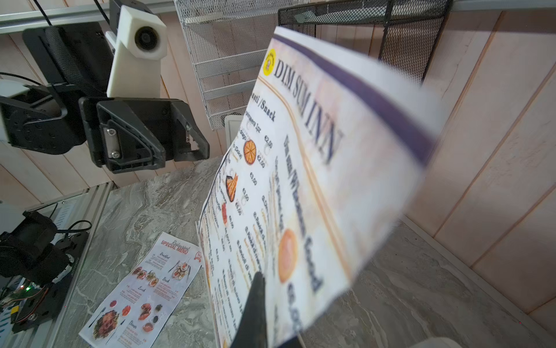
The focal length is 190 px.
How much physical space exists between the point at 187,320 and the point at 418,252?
0.452 meters

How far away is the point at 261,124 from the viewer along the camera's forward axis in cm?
13.1

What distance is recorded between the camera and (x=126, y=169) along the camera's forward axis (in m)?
0.194

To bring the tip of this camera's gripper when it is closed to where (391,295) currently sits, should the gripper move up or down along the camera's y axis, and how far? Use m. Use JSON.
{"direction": "down", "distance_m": 0.149}

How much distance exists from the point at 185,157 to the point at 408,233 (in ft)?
1.515

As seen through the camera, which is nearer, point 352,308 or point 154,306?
point 352,308

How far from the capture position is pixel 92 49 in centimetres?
20.7

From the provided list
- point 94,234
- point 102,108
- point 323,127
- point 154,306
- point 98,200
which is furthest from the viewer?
point 98,200

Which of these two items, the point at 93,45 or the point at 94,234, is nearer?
the point at 93,45

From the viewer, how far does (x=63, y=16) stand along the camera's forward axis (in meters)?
0.441

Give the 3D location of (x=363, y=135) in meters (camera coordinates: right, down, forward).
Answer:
(0.025, -0.009, 0.050)

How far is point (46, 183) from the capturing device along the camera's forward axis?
1.977 feet

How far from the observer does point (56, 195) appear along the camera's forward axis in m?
0.631

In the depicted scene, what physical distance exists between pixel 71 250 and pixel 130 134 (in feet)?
1.647

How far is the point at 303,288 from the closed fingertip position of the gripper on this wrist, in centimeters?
3.8

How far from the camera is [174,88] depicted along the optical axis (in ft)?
1.995

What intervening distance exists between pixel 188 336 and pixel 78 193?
62.2 centimetres

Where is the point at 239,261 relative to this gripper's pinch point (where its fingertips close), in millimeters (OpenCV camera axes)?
(-19, 5, 34)

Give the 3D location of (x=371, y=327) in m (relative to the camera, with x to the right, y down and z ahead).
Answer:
(0.165, 0.229, 0.306)

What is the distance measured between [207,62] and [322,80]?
0.534 meters

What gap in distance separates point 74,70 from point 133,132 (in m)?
0.117

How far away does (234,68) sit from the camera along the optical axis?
0.553m

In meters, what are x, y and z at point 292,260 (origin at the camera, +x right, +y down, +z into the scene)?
(0.009, 0.030, 0.071)

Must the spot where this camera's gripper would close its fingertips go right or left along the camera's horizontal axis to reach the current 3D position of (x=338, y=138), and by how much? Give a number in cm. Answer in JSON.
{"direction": "right", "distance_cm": 2.0}

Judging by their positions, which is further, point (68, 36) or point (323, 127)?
point (68, 36)

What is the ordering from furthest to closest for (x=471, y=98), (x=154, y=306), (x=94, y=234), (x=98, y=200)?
(x=98, y=200)
(x=94, y=234)
(x=154, y=306)
(x=471, y=98)

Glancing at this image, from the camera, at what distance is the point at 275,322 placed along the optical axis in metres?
0.064
